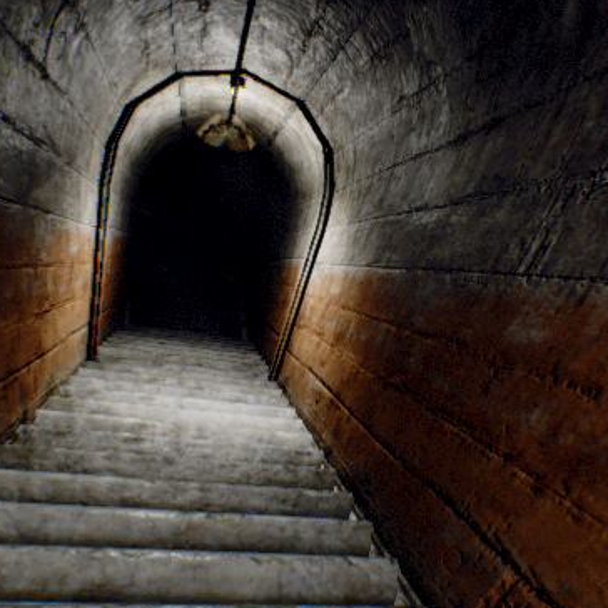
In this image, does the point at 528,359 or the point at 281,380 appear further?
the point at 281,380

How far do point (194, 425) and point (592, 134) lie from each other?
2905 millimetres

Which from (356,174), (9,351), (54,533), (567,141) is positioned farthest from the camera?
(356,174)

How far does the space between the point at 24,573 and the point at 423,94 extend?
2.33 meters

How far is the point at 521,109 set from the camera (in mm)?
1657

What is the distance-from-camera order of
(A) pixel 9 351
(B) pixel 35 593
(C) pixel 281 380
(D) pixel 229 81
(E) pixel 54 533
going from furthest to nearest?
(C) pixel 281 380 > (D) pixel 229 81 > (A) pixel 9 351 > (E) pixel 54 533 > (B) pixel 35 593

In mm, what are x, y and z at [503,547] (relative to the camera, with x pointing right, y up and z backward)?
(563, -663, -1580)

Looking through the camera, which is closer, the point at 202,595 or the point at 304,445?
the point at 202,595

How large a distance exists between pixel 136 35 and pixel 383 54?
1.30 m

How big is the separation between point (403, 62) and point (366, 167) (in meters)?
0.94

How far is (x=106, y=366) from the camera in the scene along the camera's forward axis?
16.0 feet

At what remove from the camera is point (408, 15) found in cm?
205

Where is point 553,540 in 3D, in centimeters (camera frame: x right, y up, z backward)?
(62, -57, -139)

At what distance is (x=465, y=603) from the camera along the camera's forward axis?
174cm

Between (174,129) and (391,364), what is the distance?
366 centimetres

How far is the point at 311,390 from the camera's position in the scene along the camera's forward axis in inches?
154

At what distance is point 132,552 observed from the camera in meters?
2.03

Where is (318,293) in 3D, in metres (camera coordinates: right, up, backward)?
(0.12, 0.11, -4.13)

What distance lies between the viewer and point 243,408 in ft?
13.8

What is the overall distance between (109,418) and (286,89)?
2423 mm

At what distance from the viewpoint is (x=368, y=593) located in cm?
210

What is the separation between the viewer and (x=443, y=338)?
206 centimetres

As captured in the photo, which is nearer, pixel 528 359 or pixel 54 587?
pixel 528 359
